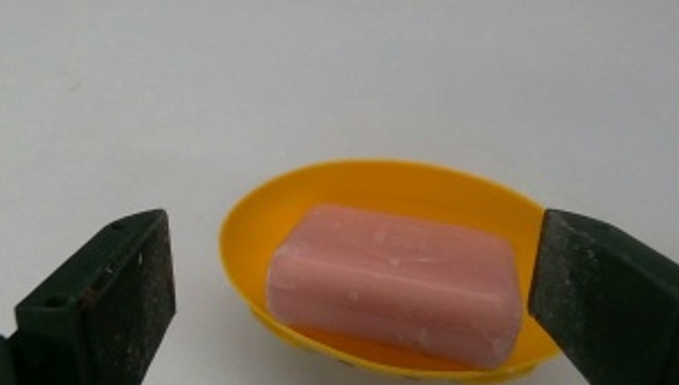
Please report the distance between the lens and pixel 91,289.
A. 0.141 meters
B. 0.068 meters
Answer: B
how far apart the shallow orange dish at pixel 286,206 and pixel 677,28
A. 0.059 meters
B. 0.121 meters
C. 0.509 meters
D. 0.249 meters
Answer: D
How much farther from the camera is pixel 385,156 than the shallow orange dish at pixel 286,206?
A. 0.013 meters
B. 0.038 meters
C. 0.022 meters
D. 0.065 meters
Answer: D
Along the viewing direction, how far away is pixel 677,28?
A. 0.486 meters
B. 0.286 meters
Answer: B
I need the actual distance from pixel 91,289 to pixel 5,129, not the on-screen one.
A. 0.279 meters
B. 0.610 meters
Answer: A
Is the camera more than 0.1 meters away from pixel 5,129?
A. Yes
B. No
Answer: A
